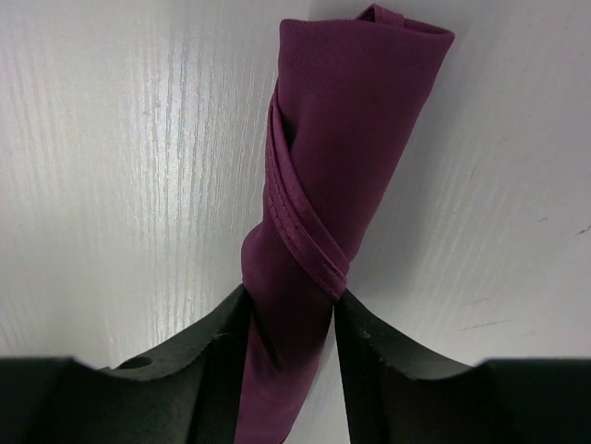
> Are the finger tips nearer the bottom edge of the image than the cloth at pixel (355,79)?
Yes.
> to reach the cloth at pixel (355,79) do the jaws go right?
Yes.
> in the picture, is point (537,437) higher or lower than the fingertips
Lower.
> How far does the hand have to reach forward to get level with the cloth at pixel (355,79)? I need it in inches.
0.3
